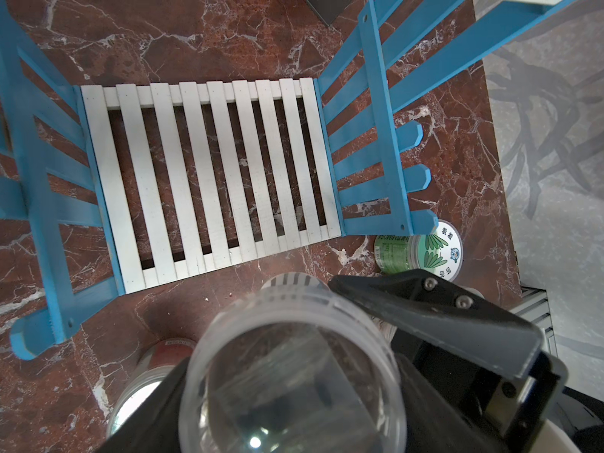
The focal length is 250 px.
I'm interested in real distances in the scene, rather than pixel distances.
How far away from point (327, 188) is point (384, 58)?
159mm

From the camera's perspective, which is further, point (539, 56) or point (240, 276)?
point (539, 56)

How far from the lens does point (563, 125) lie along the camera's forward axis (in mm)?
485

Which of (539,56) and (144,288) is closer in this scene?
(144,288)

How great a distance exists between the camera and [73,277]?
10.40 inches

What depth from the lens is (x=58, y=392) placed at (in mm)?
257

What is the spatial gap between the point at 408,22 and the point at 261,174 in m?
0.202

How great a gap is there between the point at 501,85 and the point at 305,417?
72.2 centimetres

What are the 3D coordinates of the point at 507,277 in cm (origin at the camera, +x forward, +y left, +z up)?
(52.2, -40.8, -9.4)

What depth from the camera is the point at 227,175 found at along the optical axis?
30.8 cm

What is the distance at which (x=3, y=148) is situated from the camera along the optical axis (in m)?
0.138

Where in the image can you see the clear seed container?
(293, 391)

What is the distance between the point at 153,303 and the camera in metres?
0.291

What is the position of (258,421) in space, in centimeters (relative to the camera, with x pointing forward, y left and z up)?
(7.6, 1.3, -5.5)

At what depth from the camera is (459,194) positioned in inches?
18.94

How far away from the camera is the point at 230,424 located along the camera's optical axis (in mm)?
75

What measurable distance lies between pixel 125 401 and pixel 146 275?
0.113 m

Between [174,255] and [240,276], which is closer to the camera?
[174,255]
